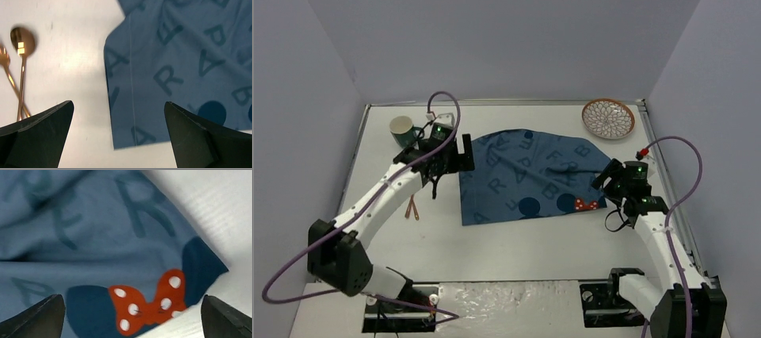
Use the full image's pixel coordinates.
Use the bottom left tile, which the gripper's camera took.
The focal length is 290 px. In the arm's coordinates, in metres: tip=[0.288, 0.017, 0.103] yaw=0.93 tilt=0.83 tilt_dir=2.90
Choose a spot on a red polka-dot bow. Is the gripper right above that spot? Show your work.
Red polka-dot bow: pixel (144, 302)
Spot straight below the gripper: (177, 275)
Gap right in the picture ≈ -0.029 m
Gap up in the picture ≈ -0.026 m
Picture right, in the arm's axes = (cos(yaw), sin(yaw)) = (cos(0.93), sin(0.93)) = (0.598, 0.802)
Picture up, in the arm's axes = (-sin(yaw), cos(yaw)) = (-0.802, 0.598)
Move = gap right × picture right + gap up × picture up = -0.029 × (0.598, 0.802) + (-0.026) × (-0.802, 0.598) = (0.004, -0.039) m
Goal = tip + move = (0.288, 0.017) + (0.004, -0.039) = (0.292, -0.022) m
Length of the move = √(0.004² + (-0.039)²) = 0.039 m
Lined up (within 0.02 m)? 0.039 ≥ 0.02, so no
